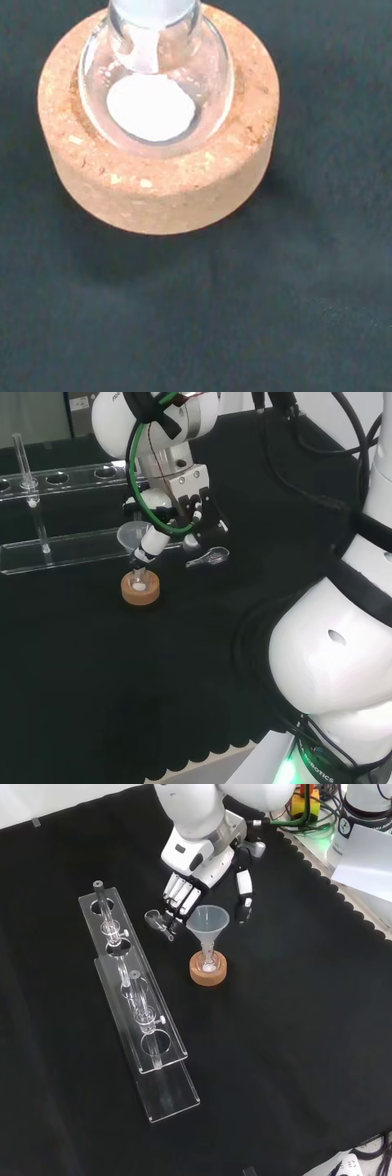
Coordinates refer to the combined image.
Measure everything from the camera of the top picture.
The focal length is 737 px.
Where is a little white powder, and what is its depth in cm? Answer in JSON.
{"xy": [151, 106], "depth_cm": 22.9}
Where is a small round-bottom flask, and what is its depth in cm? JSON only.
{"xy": [156, 73], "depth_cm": 22.1}
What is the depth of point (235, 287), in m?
0.24
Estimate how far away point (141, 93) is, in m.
0.23
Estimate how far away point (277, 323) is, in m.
0.24
